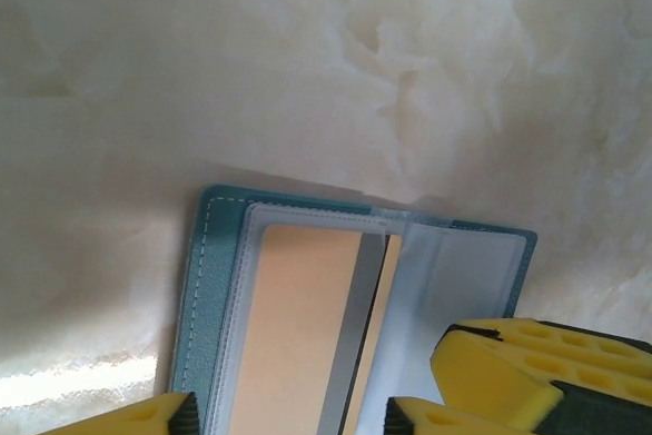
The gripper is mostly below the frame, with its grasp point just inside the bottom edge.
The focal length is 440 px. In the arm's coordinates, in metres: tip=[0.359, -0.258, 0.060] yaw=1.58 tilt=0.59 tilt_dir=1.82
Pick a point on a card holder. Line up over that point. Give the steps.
Card holder: pixel (326, 310)
Going straight down, the gripper lands at: (224, 346)
Gap right in the image ≈ 0.034 m
Gap up in the image ≈ 0.003 m
Image right, in the arm's axes = (cos(yaw), sin(yaw)) = (cos(1.58), sin(1.58)) = (-0.009, 1.000)
Image up, in the arm's axes = (-sin(yaw), cos(yaw)) = (-1.000, -0.009)
Move = gap right · image right + gap up · image up = 0.034 · (-0.009, 1.000) + 0.003 · (-1.000, -0.009) = (-0.003, 0.034) m
Target = tip + move = (0.359, -0.258) + (-0.003, 0.034) = (0.356, -0.224) m
Length of the move = √((-0.003)² + 0.034²) = 0.034 m
Lined up already (within 0.02 m)? 0.034 ≥ 0.02, so no
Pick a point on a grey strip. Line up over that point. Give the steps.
Grey strip: pixel (371, 253)
Going straight down, the gripper lands at: (224, 346)
Gap right in the image ≈ 0.051 m
Gap up in the image ≈ 0.019 m
Image right, in the arm's axes = (cos(yaw), sin(yaw)) = (cos(1.58), sin(1.58)) = (-0.009, 1.000)
Image up, in the arm's axes = (-sin(yaw), cos(yaw)) = (-1.000, -0.009)
Move = gap right · image right + gap up · image up = 0.051 · (-0.009, 1.000) + 0.019 · (-1.000, -0.009) = (-0.019, 0.051) m
Target = tip + move = (0.359, -0.258) + (-0.019, 0.051) = (0.340, -0.207) m
Length of the move = √((-0.019)² + 0.051²) = 0.054 m
Lined up already (within 0.02 m)? 0.054 ≥ 0.02, so no
